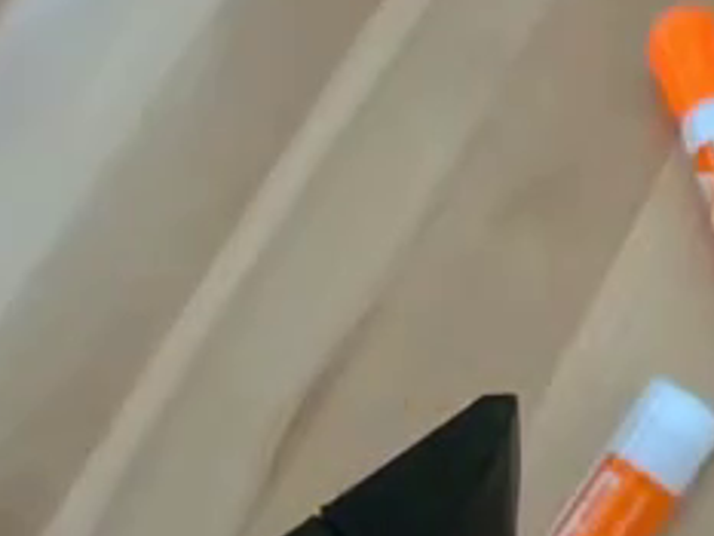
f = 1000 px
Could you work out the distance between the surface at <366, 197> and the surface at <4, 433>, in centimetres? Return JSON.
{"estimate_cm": 10.6}
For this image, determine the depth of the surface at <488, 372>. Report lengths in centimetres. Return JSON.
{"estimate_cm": 22.4}
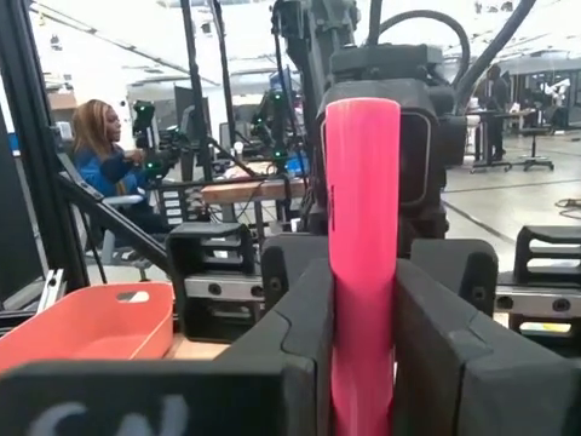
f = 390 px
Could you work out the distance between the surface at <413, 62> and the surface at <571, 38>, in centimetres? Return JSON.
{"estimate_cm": 557.9}
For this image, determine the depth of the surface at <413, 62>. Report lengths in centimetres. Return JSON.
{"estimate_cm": 21.7}
